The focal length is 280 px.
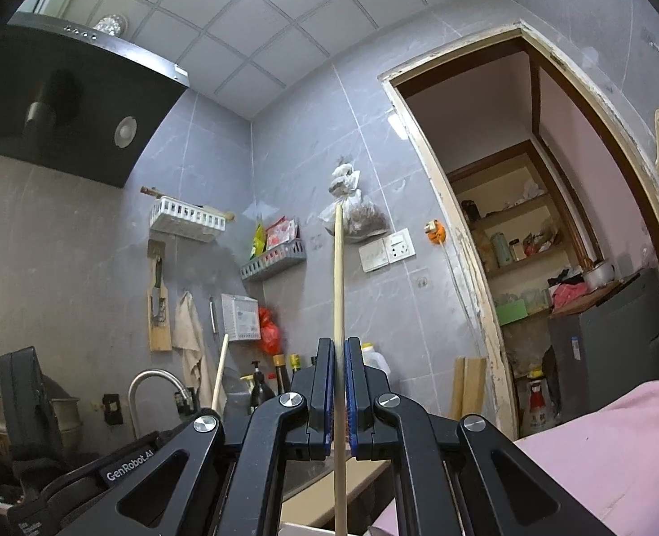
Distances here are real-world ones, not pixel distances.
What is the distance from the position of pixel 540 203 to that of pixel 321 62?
1.781 metres

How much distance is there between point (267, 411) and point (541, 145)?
2259 millimetres

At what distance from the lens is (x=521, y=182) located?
1697 millimetres

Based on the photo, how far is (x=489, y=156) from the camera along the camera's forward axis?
69.51 inches

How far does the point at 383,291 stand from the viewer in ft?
2.640

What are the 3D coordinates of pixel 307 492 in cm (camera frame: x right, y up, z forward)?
(-4.0, -38.0, 35.4)

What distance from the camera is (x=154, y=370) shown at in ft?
1.567

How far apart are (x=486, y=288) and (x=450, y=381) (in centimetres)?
27.0

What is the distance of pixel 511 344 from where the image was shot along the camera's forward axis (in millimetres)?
1593

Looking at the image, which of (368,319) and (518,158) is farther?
(518,158)

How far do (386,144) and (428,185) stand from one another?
232mm

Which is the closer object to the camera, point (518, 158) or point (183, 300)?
point (183, 300)

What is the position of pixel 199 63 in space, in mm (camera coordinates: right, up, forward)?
(-640, 1002, 960)

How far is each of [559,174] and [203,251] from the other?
2182 mm

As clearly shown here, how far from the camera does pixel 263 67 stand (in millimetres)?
1099

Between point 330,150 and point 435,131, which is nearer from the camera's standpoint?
point 330,150

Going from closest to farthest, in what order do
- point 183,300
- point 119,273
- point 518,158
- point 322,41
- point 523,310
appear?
point 119,273 < point 183,300 < point 322,41 < point 523,310 < point 518,158

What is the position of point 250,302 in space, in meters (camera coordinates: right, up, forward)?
(-0.274, -0.119, 0.931)

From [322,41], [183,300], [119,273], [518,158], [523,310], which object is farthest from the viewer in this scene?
[518,158]

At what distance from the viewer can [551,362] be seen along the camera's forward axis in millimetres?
1113

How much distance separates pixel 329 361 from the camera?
10.1cm

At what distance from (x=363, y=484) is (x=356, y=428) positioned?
43.3cm

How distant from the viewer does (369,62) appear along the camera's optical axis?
3.243 feet
